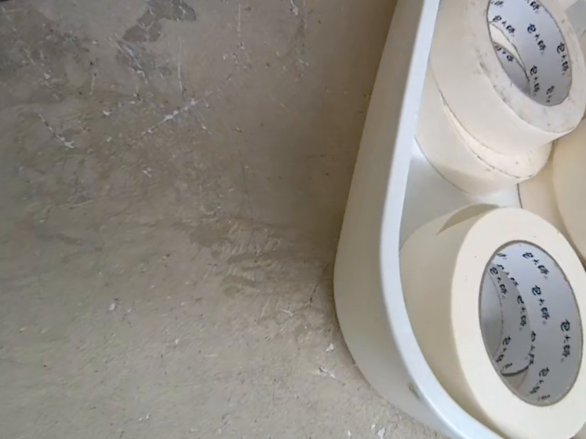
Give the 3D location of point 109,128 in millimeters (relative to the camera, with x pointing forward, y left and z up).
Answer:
(275, 84, 41)

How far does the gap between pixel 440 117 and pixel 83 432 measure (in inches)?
9.09

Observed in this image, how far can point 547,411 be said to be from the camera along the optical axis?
23.6cm

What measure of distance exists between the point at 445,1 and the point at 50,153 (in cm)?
21.9

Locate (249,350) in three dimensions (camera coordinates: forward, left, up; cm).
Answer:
(27.4, 1.9, -6.1)

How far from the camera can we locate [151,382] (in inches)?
9.96

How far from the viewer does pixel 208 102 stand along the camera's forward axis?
300 mm

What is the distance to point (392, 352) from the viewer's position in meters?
0.211

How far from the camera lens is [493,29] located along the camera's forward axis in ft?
1.009

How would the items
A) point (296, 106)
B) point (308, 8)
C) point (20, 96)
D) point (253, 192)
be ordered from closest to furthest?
point (20, 96)
point (253, 192)
point (296, 106)
point (308, 8)

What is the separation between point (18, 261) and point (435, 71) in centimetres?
22.3

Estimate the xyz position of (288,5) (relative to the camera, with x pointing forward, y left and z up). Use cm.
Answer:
(34.0, 0.0, 12.8)

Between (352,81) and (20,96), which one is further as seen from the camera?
(352,81)

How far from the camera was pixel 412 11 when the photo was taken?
267 millimetres

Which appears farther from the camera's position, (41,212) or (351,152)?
(351,152)

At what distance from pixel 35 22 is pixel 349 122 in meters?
0.170

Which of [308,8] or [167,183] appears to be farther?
[308,8]

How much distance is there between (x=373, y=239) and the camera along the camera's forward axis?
218 mm

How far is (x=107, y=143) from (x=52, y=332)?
84mm

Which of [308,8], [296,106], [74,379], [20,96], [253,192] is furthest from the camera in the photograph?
[308,8]

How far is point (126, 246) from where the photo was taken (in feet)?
0.867

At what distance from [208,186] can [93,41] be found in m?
0.085

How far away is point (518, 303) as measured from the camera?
270 mm
